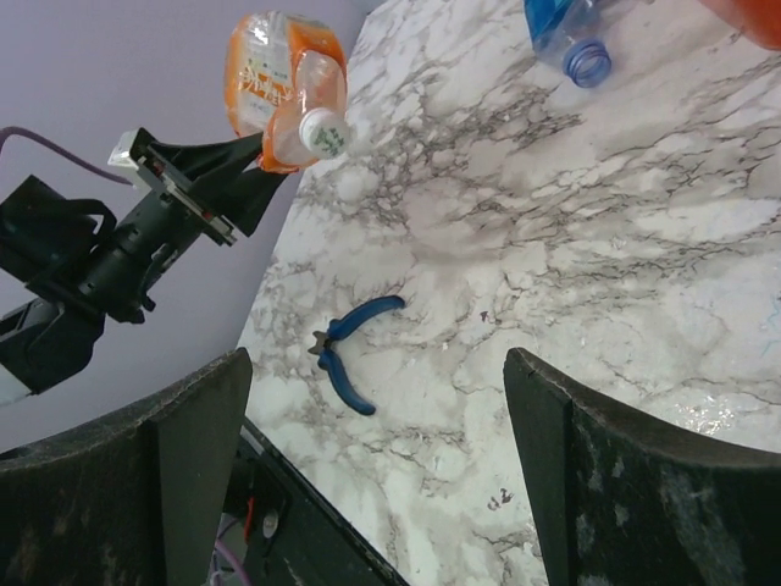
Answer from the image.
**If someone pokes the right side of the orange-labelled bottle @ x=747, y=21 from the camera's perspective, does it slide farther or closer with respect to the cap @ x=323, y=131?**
closer

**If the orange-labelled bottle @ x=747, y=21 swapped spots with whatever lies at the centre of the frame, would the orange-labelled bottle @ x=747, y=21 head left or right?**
left

